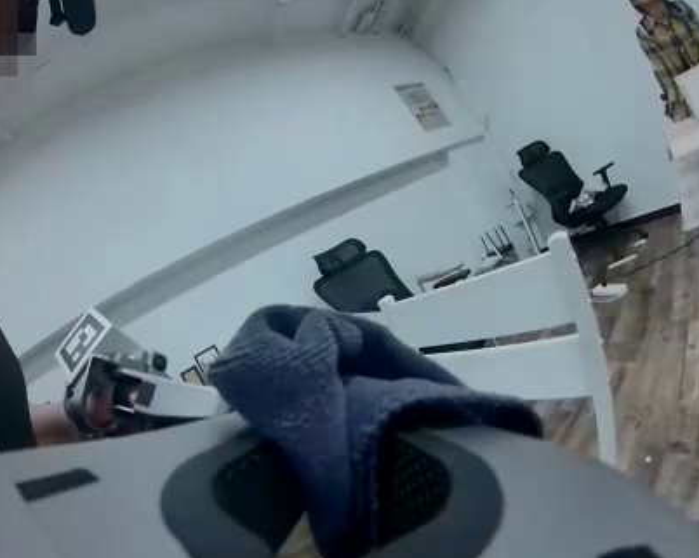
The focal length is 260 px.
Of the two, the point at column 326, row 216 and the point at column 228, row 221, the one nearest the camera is the point at column 228, row 221.
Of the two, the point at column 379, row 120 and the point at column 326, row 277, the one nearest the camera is the point at column 326, row 277.
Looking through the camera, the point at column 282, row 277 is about 170 centimetres away.
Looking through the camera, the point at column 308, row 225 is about 181 centimetres away.
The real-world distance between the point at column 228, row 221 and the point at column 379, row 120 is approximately 146 centimetres.
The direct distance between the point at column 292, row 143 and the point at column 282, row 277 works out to 94 centimetres.
